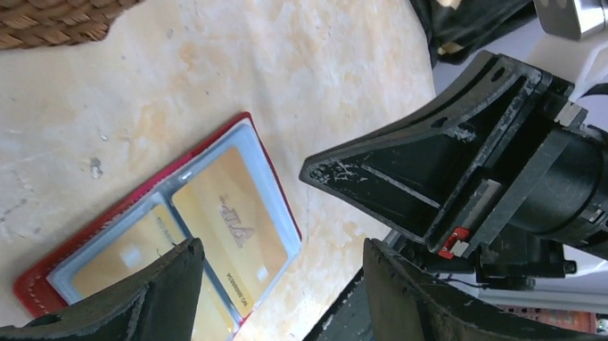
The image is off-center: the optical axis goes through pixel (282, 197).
Q1. Tell me the x, y and z of the tan card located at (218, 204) as seen from the camera, in metres, with x right, y down, z forward.
A1. (-0.034, 0.004, 0.210)

